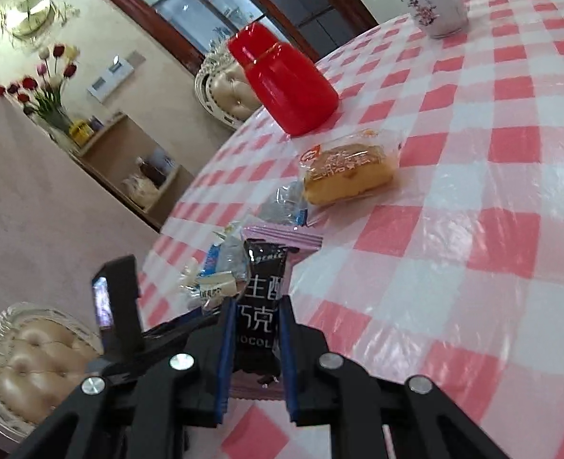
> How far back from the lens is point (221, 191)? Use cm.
Approx. 65.5 cm.
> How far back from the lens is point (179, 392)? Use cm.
Approx. 6.5 cm.
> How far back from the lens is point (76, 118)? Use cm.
Approx. 105.8 cm.
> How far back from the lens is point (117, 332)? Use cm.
Approx. 19.3 cm.
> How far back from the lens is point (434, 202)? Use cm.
Approx. 23.8 cm.
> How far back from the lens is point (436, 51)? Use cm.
Approx. 41.4 cm.
